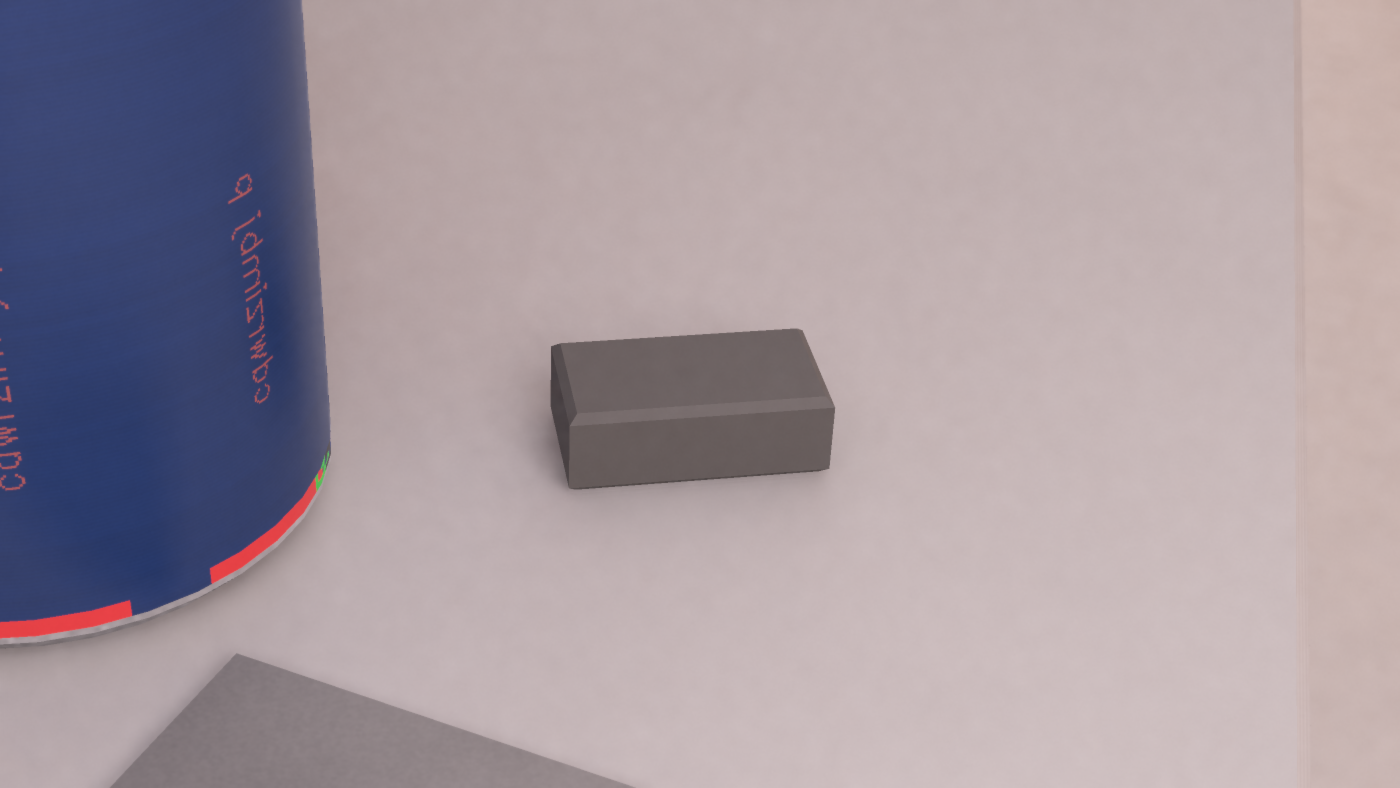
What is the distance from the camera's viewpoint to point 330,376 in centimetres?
29.9

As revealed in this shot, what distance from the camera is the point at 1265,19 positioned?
16.61 inches

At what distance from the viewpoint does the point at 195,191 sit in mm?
224

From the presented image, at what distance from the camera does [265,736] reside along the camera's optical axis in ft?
0.767

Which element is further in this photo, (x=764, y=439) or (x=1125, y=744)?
(x=764, y=439)

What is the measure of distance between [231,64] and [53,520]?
0.183 feet

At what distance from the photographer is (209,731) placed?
23.4 centimetres

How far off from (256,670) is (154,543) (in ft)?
0.062

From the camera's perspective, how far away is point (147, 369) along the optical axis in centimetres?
23.0

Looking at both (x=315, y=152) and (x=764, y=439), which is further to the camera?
(x=315, y=152)

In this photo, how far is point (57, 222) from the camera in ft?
0.706

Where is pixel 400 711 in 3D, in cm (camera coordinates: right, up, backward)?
(-3.4, -3.6, -23.8)

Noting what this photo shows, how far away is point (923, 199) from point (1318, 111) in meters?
1.580

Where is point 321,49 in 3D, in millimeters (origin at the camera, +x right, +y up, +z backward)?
(-71, 65, -390)

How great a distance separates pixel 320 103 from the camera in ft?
1.219

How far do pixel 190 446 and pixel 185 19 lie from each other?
0.169 ft

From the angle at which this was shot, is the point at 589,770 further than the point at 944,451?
No
